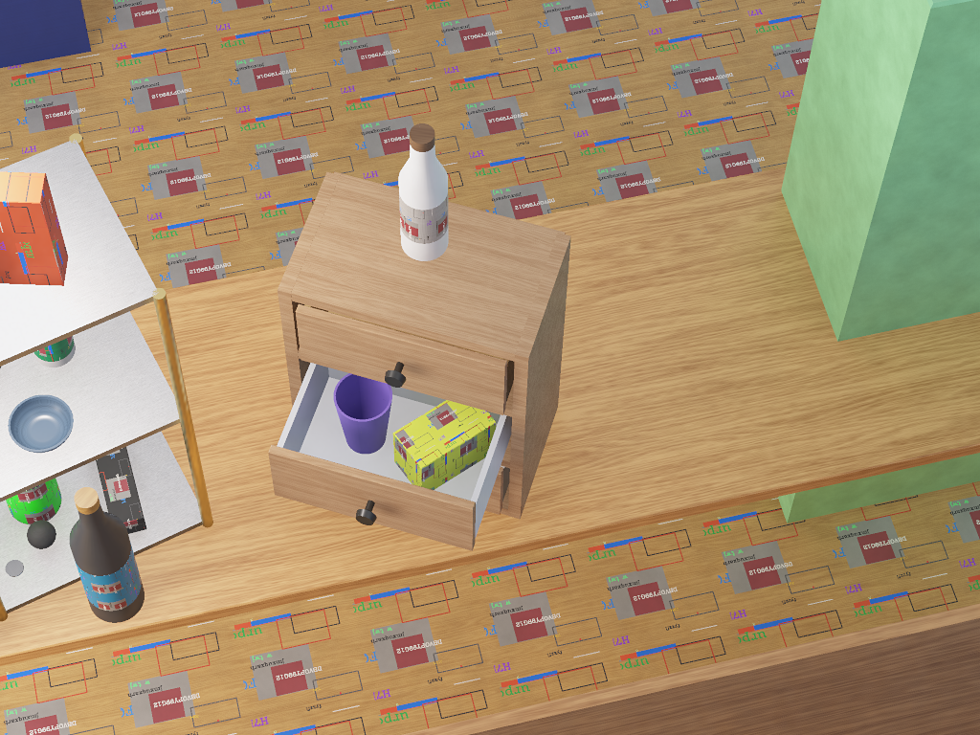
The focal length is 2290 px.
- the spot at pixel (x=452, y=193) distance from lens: 13.8 ft
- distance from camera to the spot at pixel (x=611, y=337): 11.0 ft
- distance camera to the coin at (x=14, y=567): 10.3 ft
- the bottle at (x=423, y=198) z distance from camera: 9.1 ft
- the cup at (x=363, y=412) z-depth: 10.1 ft
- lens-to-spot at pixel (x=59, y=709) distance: 12.1 ft
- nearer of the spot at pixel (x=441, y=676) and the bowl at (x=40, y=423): the bowl at (x=40, y=423)
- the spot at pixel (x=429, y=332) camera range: 9.3 ft
